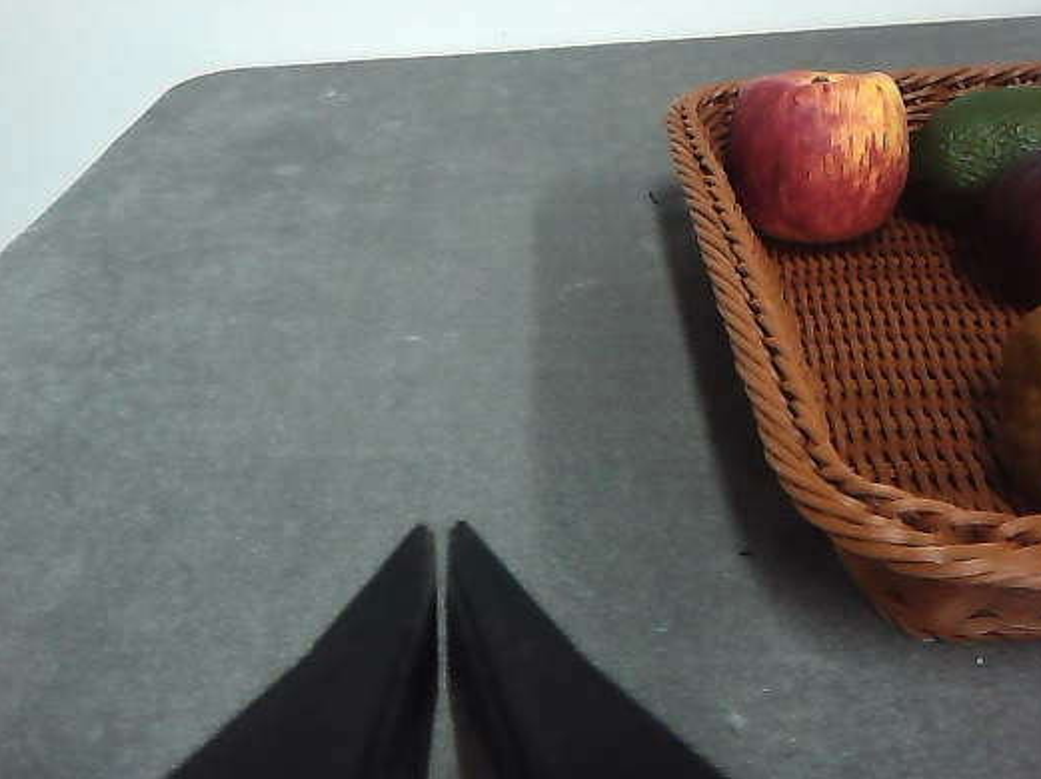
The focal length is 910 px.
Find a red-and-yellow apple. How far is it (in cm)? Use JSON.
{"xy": [816, 136], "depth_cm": 35.4}
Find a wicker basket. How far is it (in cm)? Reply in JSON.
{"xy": [870, 342], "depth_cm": 33.1}
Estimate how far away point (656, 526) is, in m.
0.280
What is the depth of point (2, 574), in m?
0.287
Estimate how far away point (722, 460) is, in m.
0.302
